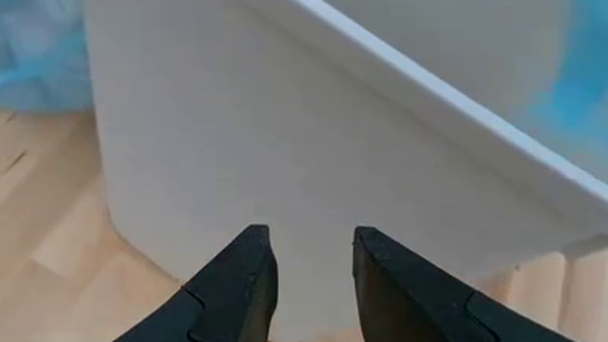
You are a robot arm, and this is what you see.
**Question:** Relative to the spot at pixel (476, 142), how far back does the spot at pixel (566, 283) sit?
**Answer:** 0.361 metres

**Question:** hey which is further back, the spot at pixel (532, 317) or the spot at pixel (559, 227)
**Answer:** the spot at pixel (532, 317)

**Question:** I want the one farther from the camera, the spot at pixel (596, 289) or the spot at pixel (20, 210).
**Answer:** the spot at pixel (596, 289)

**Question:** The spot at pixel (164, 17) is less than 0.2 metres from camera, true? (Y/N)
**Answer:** Y

